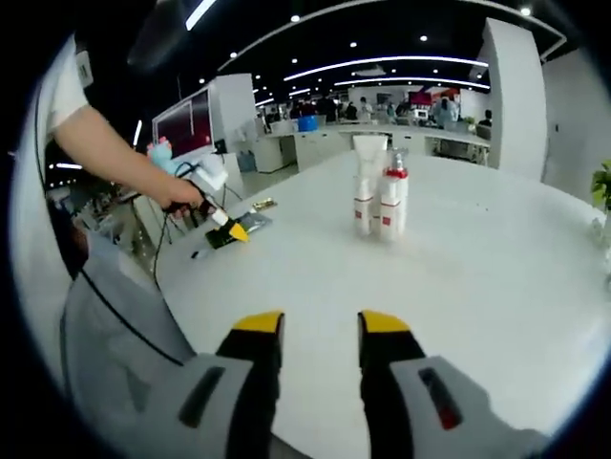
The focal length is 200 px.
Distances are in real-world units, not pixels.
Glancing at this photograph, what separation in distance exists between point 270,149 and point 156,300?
12.599ft

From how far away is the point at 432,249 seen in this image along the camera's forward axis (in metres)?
0.317

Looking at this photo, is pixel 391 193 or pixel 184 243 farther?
pixel 184 243

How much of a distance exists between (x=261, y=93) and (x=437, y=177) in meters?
6.076

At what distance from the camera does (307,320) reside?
0.235 metres

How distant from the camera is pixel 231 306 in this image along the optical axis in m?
0.263

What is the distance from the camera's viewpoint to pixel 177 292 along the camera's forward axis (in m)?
0.288

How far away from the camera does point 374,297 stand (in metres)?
0.253

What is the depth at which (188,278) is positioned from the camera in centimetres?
32.0

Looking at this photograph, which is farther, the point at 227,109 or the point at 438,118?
the point at 227,109

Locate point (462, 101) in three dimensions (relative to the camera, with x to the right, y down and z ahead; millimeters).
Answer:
(3900, -3326, 3628)

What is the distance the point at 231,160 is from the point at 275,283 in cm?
200.7

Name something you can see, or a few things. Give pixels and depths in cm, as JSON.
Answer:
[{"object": "tube", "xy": [367, 187], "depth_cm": 32.8}]

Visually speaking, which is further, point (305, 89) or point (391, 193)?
point (305, 89)

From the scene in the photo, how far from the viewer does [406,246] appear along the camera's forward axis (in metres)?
0.338

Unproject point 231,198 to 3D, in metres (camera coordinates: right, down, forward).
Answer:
(-0.962, -0.282, 2.041)

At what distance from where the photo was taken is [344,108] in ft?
16.375

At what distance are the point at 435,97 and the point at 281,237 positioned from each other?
527.5cm
